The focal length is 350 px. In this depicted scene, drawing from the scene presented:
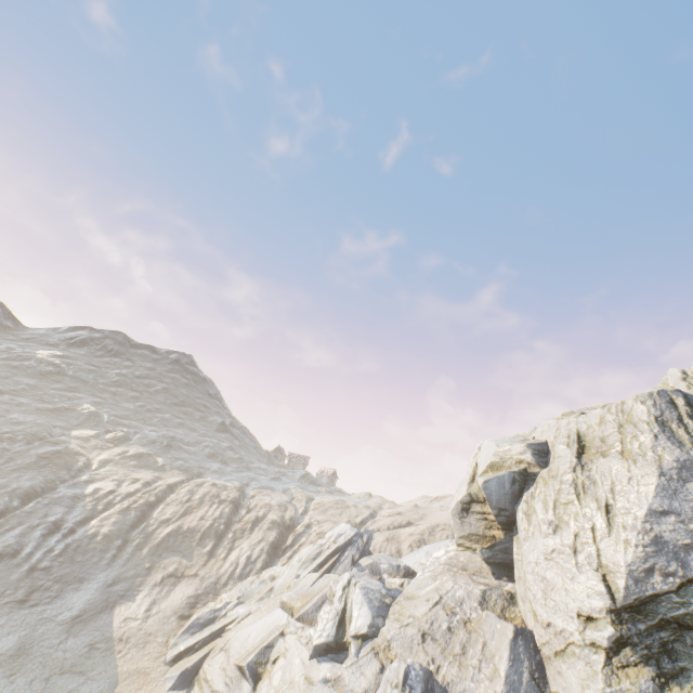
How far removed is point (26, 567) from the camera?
28.5 m

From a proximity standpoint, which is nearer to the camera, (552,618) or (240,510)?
(552,618)

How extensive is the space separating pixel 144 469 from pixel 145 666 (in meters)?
32.9

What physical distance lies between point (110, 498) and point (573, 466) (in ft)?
154

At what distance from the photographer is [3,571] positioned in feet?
90.2

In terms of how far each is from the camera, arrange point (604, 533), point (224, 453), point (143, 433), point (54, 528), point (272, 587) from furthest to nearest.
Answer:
point (224, 453)
point (143, 433)
point (54, 528)
point (272, 587)
point (604, 533)

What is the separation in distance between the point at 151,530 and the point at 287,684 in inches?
989

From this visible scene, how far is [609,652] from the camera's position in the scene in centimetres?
1320

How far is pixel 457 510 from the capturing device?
1018 inches

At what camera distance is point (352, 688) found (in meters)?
18.0

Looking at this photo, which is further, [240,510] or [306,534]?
[240,510]

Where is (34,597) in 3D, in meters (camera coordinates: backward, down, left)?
(-26.66, 19.28, 24.03)

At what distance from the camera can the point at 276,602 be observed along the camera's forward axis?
88.5 feet

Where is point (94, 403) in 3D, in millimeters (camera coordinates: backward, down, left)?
(-70062, 11495, 50905)

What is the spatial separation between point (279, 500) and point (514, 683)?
41.8 m

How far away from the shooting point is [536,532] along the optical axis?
61.8ft

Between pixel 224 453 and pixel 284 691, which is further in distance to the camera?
pixel 224 453

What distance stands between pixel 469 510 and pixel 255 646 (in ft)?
57.1

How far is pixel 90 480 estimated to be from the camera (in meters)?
42.9

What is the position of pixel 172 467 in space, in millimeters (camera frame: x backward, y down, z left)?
(-56000, 19513, 28087)

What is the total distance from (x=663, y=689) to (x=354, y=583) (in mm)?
16450

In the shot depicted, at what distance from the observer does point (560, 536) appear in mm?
17172

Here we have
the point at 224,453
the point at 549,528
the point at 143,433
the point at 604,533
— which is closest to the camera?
the point at 604,533
